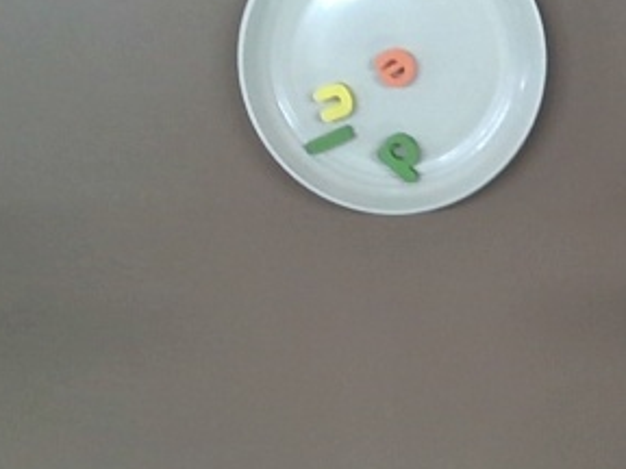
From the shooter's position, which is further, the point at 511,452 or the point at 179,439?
the point at 179,439

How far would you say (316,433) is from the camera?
0.645 metres

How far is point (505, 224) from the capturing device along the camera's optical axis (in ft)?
1.887

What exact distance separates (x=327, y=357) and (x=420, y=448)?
0.326ft

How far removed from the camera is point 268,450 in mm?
656

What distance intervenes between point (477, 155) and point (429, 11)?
100 millimetres

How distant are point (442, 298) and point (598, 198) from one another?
5.15 inches

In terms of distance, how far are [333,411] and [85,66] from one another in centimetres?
30.4

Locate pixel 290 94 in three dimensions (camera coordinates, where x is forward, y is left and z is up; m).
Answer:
(0.571, 0.014, 0.095)

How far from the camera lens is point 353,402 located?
2.073 feet

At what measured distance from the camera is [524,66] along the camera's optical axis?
52.7 centimetres

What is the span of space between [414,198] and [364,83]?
3.32 inches

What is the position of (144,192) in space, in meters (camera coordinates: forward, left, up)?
(0.618, 0.118, 0.031)

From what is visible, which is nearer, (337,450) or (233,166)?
(233,166)

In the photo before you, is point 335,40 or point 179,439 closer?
point 335,40

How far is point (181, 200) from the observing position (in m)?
0.615

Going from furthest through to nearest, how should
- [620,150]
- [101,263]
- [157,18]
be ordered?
[101,263] > [157,18] > [620,150]

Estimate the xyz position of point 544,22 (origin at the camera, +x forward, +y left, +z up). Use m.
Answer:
(0.535, -0.152, 0.140)

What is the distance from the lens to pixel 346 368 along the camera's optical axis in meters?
0.626

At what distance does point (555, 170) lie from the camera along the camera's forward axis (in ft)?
1.832

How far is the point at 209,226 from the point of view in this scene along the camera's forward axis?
0.616 metres

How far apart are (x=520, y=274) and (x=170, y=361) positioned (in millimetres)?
268

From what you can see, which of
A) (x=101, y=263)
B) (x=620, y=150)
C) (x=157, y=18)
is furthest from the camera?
(x=101, y=263)
